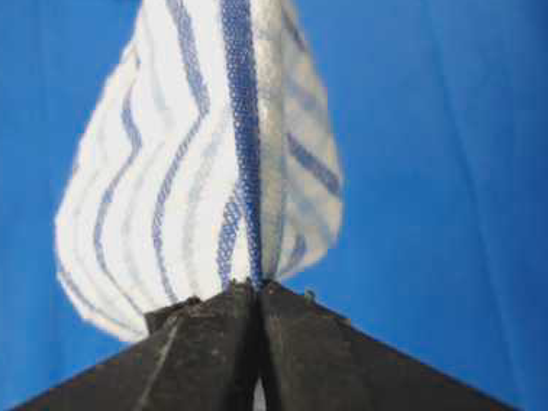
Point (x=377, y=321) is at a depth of 19.1 inches.
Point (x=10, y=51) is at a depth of 20.1 inches.
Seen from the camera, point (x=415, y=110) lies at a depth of 20.9 inches.
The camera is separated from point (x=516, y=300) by 19.0 inches.
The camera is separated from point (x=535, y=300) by 19.0 inches.
